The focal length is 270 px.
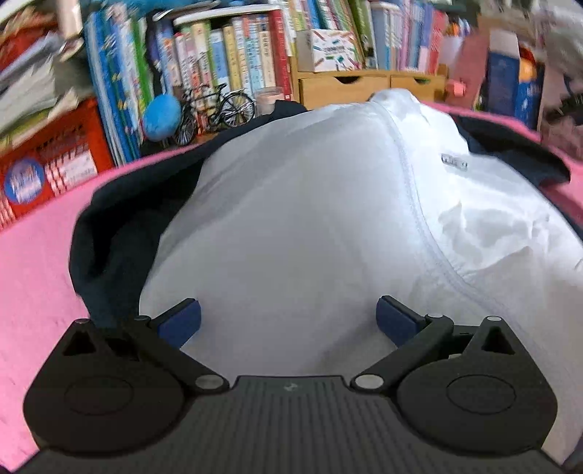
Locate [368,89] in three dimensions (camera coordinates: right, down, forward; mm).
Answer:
(168, -317, 510)

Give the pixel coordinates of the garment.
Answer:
(292, 219)

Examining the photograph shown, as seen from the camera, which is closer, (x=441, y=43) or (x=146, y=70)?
(x=146, y=70)

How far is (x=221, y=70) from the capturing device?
1.415ft

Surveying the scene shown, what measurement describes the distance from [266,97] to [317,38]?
156mm

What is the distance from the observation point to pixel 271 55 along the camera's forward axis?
0.437 metres

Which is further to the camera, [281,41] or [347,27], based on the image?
[347,27]

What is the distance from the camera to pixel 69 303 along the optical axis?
0.170m

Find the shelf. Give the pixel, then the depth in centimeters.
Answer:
(226, 58), 42.3 centimeters

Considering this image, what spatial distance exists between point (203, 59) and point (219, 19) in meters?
0.089

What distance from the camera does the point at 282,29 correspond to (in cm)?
39.0

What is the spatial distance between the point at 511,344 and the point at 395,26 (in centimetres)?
67.7

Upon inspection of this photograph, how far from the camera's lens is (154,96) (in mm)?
376

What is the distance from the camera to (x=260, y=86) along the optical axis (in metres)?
0.468

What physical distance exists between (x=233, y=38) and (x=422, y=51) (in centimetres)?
48.5

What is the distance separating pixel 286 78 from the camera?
45.4 centimetres

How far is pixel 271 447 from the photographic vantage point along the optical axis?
1.55 inches

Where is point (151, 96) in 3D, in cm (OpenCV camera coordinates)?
(-23.6, -23.8, 37.2)

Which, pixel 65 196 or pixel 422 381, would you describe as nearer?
pixel 422 381
